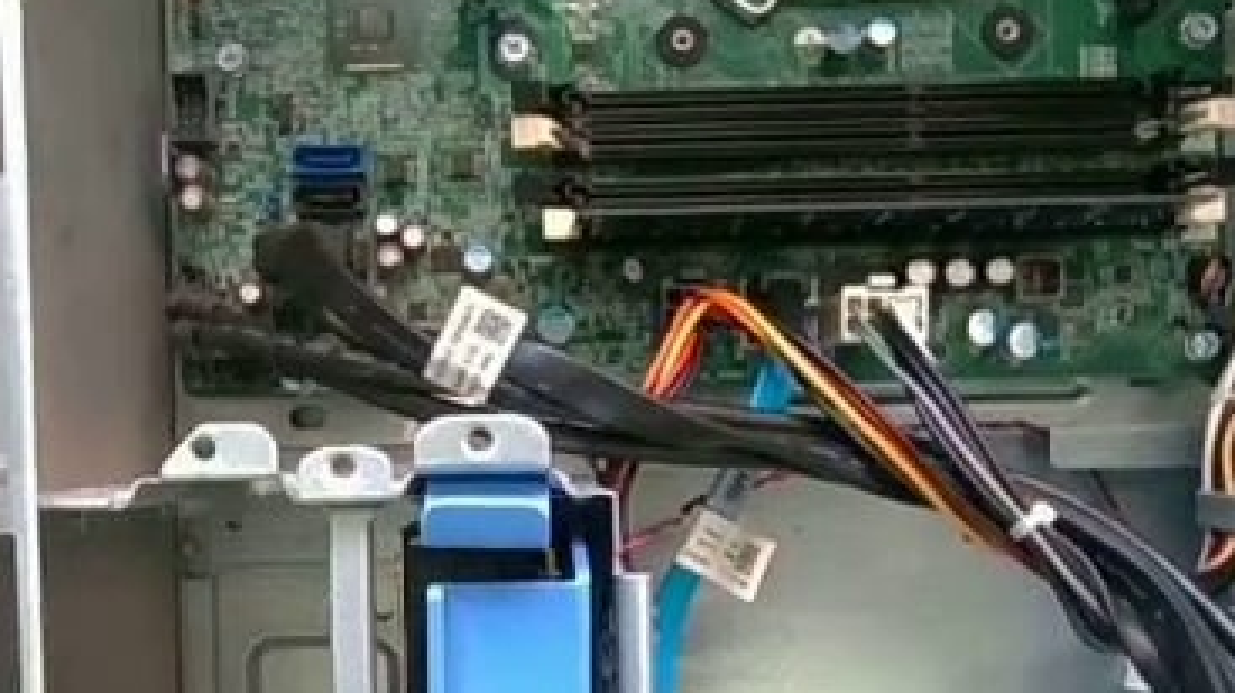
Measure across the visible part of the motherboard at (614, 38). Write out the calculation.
Actual size ≈ 24.2 cm
Opposite edges: (169, 38), (1223, 38)
Apparent size = 1223 - 169 = 1054 px
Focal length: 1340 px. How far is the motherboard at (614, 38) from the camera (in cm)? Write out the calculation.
Depth = focal length × actual size / apparent size = 1340 × 24.2 / 1054 = 30.8 cm
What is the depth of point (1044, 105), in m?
0.298
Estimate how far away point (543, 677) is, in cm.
17.2
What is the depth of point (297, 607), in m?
0.328
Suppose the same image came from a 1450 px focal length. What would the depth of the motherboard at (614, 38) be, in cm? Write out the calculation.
Depth = focal length × actual size / apparent size = 1450 × 24.2 / 1054 = 33.3 cm
